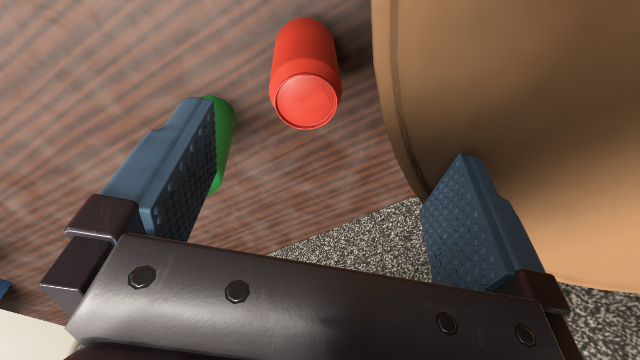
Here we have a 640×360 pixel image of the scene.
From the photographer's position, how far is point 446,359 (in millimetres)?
60

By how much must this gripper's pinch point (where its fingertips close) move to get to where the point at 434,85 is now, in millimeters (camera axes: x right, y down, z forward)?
(34, -24, -27)

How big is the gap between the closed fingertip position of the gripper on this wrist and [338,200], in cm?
38.1

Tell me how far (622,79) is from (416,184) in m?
0.074

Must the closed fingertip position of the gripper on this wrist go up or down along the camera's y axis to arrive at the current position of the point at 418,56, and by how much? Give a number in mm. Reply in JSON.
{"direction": "up", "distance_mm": 31}

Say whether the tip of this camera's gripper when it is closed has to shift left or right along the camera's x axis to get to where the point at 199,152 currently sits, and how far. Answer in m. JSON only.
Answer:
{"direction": "left", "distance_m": 0.045}

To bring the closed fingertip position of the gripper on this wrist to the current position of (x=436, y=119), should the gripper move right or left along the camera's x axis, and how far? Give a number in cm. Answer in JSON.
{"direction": "right", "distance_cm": 3.8}

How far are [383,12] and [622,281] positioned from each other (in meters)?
0.230

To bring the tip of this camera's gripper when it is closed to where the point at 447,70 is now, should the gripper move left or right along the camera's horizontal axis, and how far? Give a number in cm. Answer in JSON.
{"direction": "right", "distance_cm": 3.6}

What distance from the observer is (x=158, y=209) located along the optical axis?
0.080m

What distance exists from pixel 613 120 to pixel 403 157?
0.233 ft

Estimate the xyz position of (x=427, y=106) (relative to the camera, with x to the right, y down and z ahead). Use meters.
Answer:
(0.038, -0.026, 0.110)

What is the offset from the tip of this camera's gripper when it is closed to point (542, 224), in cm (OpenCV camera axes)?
(10.7, 3.0, 2.6)

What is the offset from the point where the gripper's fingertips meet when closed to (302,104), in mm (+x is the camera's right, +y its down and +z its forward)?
(-18, -53, 116)

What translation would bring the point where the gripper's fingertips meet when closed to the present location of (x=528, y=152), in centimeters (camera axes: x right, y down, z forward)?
(7.7, -0.4, -0.9)

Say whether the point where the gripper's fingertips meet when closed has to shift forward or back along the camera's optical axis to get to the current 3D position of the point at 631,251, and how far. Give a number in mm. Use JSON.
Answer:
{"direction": "forward", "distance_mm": 37}

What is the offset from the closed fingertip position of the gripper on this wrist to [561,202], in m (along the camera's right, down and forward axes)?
(0.106, 0.017, 0.012)

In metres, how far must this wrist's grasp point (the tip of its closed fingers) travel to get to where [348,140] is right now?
0.295

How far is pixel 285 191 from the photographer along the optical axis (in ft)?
1.601

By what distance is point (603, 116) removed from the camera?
10.7 cm
